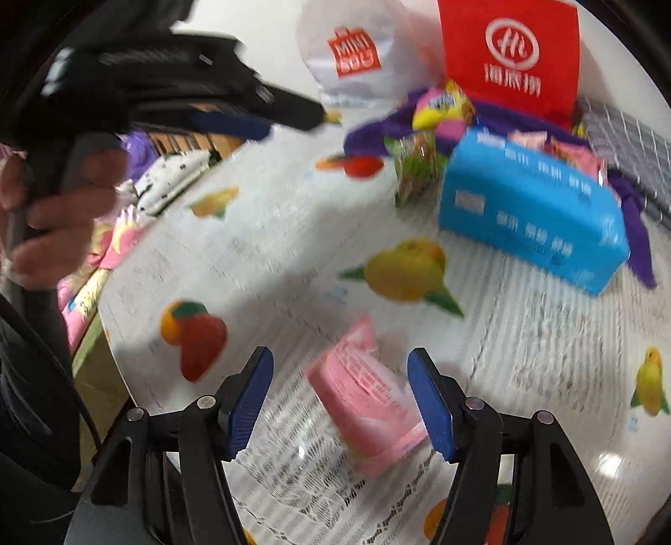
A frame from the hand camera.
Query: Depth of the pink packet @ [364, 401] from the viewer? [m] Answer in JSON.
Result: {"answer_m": 0.121}
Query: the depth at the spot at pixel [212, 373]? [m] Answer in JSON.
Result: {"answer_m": 0.163}
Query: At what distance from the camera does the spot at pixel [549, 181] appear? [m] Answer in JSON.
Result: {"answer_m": 0.130}
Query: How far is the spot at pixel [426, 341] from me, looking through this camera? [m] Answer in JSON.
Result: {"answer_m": 0.149}
